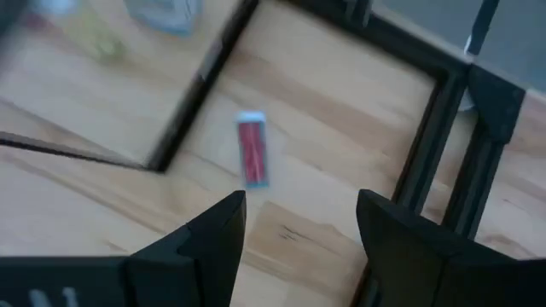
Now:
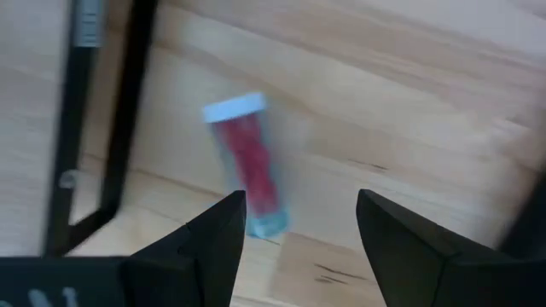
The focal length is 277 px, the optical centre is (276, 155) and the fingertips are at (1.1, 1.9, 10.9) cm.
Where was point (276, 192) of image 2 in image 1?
[265, 172]
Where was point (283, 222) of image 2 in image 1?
[266, 189]
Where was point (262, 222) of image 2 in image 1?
[255, 185]
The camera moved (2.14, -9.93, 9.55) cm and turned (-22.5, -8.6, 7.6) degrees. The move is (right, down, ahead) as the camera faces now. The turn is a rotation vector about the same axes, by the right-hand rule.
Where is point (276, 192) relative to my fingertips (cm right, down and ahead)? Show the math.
Same point in image 1: (265, 172)
Lens distortion: small
With the camera's turn undone = (265, 172) rotated by (22.5, 8.6, -7.6) degrees = (303, 58)
Parallax in y = 58 − 192 = -134 px
Pixels from centre = 58 − 155 = -97 px
Depth = (focal length × move down − pixels from centre × move ahead) / parallax = (277 × (-9.93) − (-97) × 9.55) / (-134) = (-2750.61 − (-926.35)) / (-134) = -1824.26 / (-134) = 13.6 cm
Right of the camera = (x − centre x) × depth / focal length = (276 − 276) × 13.6 / 277 = 0.0 cm
Down from the camera = (y − centre y) × depth / focal length = (192 − 155) × 13.6 / 277 = 1.8 cm
Offset = (right, down, depth) − fingertips = (0.0, 1.8, 13.6) − (1.1, 1.9, 10.9) = (-1.1, -0.1, 2.7) cm
Between the fingers? no
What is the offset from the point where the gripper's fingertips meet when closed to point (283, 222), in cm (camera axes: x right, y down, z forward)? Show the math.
Same point in image 1: (266, 189)
Lens distortion: small
With the camera's turn undone = (266, 189) rotated by (22.5, 8.6, -7.6) degrees = (306, 76)
Parallax in y = 76 − 222 = -146 px
Pixels from centre = 76 − 155 = -79 px
Depth = (focal length × move down − pixels from centre × move ahead) / parallax = (277 × (-9.93) − (-79) × 9.55) / (-146) = (-2750.61 − (-754.45)) / (-146) = -1996.16 / (-146) = 13.7 cm
Right of the camera = (x − centre x) × depth / focal length = (283 − 276) × 13.7 / 277 = 0.3 cm
Down from the camera = (y − centre y) × depth / focal length = (222 − 155) × 13.7 / 277 = 3.3 cm
Offset = (right, down, depth) − fingertips = (0.3, 3.3, 13.7) − (1.1, 1.9, 10.9) = (-0.8, 1.4, 2.8) cm
Between the fingers? no
